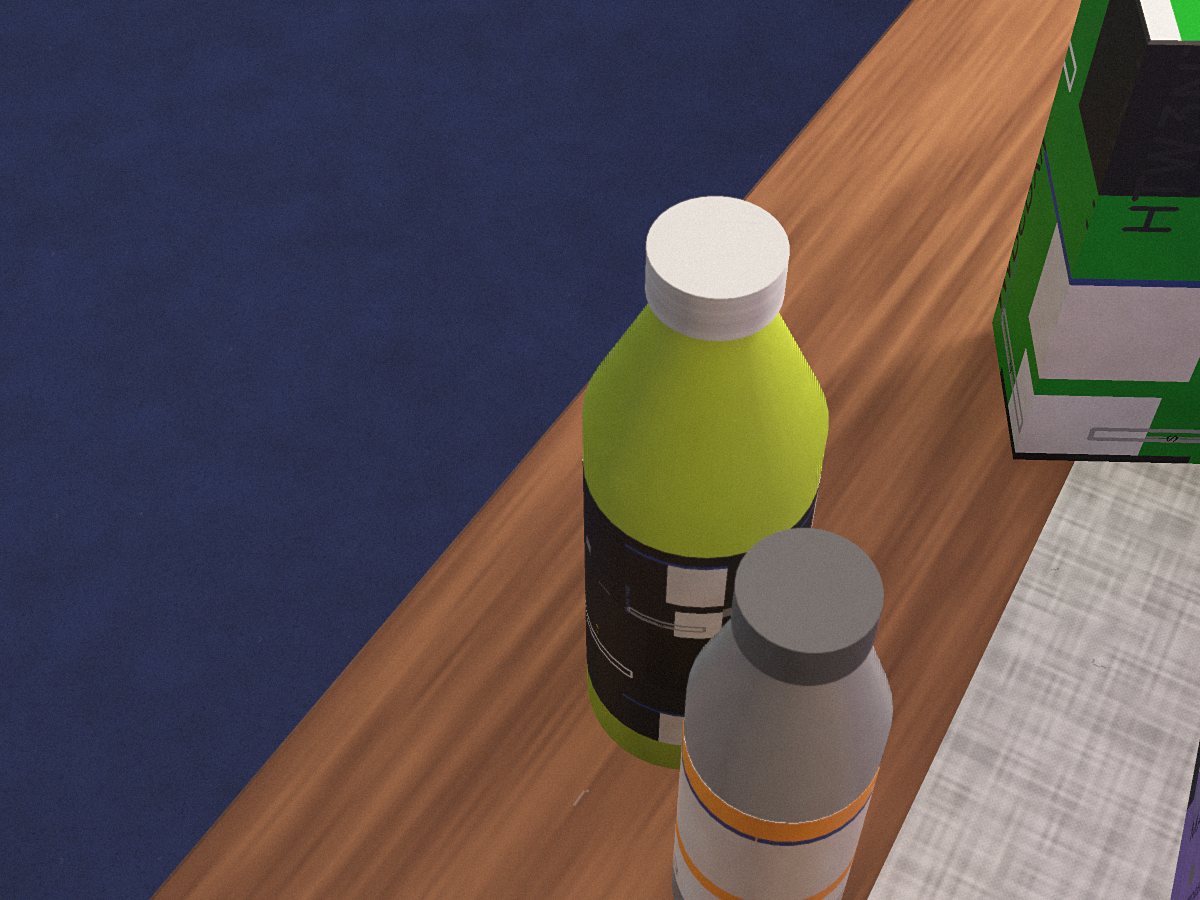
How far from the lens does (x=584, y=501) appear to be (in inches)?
16.03

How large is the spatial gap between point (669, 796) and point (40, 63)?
1.485 meters

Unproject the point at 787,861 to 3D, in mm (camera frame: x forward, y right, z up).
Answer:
(379, 44, -96)

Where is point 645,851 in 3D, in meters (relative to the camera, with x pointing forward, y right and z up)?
(0.453, 0.013, -0.111)

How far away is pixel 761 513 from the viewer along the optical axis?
37.3 cm

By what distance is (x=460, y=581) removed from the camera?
50.8 centimetres

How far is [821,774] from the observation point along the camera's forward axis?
34.9 cm

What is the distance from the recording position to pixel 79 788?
1210 millimetres

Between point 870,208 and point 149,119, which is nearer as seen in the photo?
point 870,208

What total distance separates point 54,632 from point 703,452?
1.046 meters

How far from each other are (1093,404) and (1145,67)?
13.3 centimetres

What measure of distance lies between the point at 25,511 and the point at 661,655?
1066 millimetres

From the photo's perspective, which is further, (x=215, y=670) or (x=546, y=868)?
(x=215, y=670)

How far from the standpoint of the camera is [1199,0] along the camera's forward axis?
0.410 metres

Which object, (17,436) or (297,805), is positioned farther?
(17,436)

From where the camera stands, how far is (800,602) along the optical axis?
328mm

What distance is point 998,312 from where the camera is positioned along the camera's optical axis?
560mm
